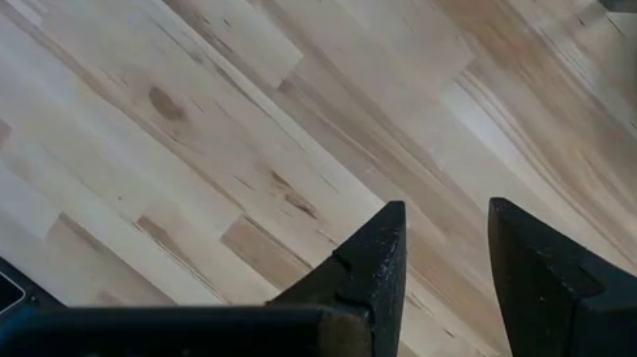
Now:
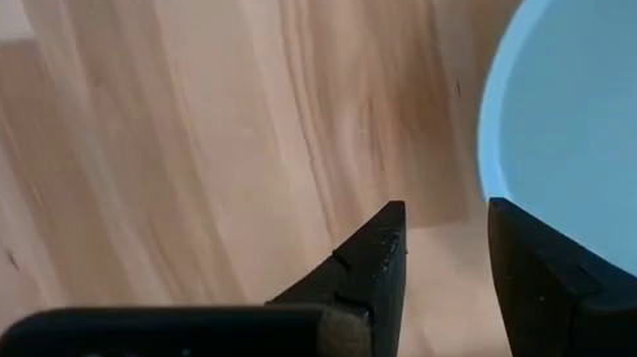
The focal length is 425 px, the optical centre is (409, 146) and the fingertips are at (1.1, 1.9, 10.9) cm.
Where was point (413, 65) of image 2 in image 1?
[598, 128]
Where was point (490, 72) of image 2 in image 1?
out of view
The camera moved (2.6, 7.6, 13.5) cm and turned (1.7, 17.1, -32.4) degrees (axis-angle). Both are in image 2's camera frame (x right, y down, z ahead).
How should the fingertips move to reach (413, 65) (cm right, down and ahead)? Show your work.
In image 1: (598, 128)
Lens distortion: small
Corrected for the turn = (598, 128) rotated by (-1.7, -17.1, 32.4) degrees = (445, 204)
Disparity in y = 204 - 65 = 139 px
Pixels from centre = 204 - 146 = 58 px
Depth = (focal length * move down - pixels from centre * move ahead) / disparity = (425 * 7.6 - 58 * 13.5) / 139 = (3230 - 783) / 139 = 2447 / 139 = 17.6 cm
Right of the camera = (x - centre x) * depth / focal length = (413 - 409) * 17.6 / 425 = 0.2 cm
Down from the camera = (y - centre y) * depth / focal length = (65 - 146) * 17.6 / 425 = -3.4 cm
From the fingertips = (right, down, depth) - fingertips = (0.2, -3.4, 17.6) - (1.1, 1.9, 10.9) = (-0.9, -5.3, 6.7) cm
Would the fingertips close on that exact spot? no
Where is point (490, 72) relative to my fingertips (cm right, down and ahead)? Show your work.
In image 1: out of view, so can't triangulate
Depth ~ 16.6 cm
Right of the camera = (x - centre x) * depth / focal length = (490 - 409) * 16.6 / 425 = 3.2 cm
Down from the camera = (y - centre y) * depth / focal length = (72 - 146) * 16.6 / 425 = -2.9 cm
From the fingertips = (right, down, depth) - fingertips = (3.2, -2.9, 16.6) - (1.1, 1.9, 10.9) = (2.1, -4.8, 5.7) cm
Would the fingertips close on that exact spot? no
